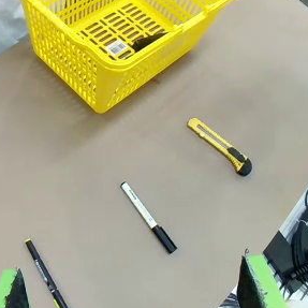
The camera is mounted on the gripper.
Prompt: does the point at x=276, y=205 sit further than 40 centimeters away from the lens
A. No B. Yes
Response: B

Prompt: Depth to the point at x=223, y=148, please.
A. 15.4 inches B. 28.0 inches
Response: B

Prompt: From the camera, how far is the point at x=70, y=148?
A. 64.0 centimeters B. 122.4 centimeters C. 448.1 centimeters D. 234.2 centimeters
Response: A

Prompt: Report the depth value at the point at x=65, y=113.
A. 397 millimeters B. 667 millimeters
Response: B

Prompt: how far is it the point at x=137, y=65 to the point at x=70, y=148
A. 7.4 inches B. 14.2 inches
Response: A

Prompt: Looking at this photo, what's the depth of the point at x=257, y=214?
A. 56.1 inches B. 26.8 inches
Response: B

